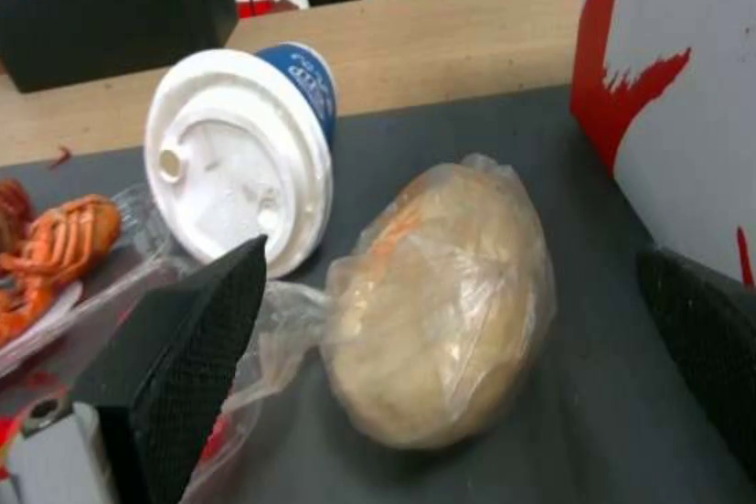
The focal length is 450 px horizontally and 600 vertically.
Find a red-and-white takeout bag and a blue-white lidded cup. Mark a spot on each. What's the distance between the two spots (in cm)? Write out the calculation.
Red-and-white takeout bag: pixel (730, 84), depth ≈ 13.4 cm
Blue-white lidded cup: pixel (246, 149), depth ≈ 20.0 cm
Offset across the image ≈ 17.2 cm
Depth offset = 20.0 - 13.4 = 6.6 cm
Distance = sqrt(offset across the image^2 + depth offset^2) = sqrt(17.2^2 + 6.6^2) = 18.4 cm
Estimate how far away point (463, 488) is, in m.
0.16
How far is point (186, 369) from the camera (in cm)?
8.1
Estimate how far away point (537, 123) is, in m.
0.31
